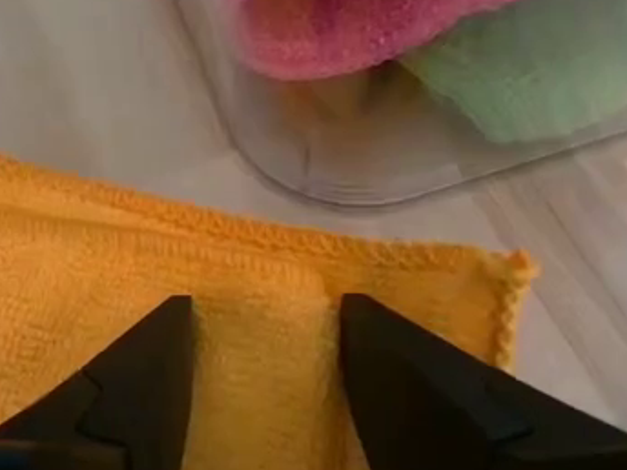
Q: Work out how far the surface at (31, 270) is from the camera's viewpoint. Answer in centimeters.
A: ~11 cm
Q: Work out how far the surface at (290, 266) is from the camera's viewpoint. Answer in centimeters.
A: ~11 cm
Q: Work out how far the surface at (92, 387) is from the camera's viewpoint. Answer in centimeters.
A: ~7 cm
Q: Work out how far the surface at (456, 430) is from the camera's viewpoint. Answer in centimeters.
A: ~7 cm
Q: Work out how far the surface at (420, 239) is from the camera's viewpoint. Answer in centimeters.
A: ~12 cm
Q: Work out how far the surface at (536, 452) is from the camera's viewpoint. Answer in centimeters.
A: ~6 cm
